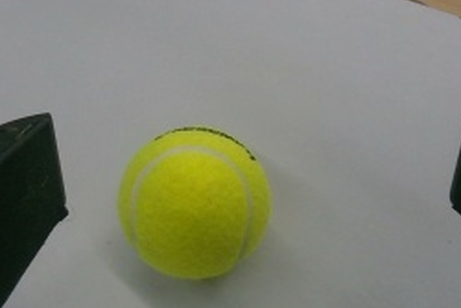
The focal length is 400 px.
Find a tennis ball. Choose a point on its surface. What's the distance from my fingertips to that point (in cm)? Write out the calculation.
Where the fingertips would meet: at (259, 157), depth ~ 11.2 cm
Tennis ball: at (194, 198), depth ~ 15.0 cm
Forward = object depth - fingertip depth = 15.0 - 11.2 = 3.8 cm
Right of the fingertips ~ -2.1 cm
Down from the fingertips ~ 1.7 cm
Total distance = sqrt(forward**2 + right**2 + down**2) = sqrt(3.8**2 + (-2.1)**2 + 1.7**2) = 4.7 cm
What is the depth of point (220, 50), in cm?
31.0
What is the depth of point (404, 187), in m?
0.221
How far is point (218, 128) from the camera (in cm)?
25.6
